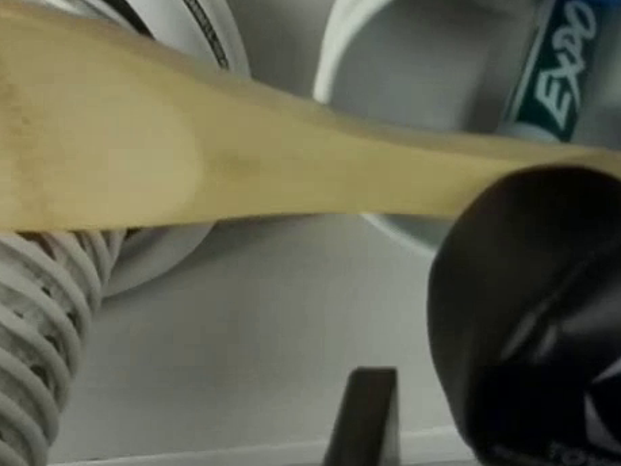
From the lens, the surface at (29, 20) is about 16.7 cm away.
Between the surface at (54, 30) and the surface at (367, 75), the one closer to the camera is the surface at (54, 30).
The estimated depth of the surface at (207, 52) from the camera is 30.5 cm.
The surface at (184, 277) sits 44.7 cm from the camera.
By my estimate, the surface at (616, 34) is 22.0 cm from the camera.
The surface at (516, 272) lies at roughly 15.8 cm from the camera.
A straight line from the surface at (616, 34) to the surface at (29, 20) would be 12.5 cm long.
The vector from the surface at (367, 75) to the surface at (516, 272) has a length of 5.8 cm.
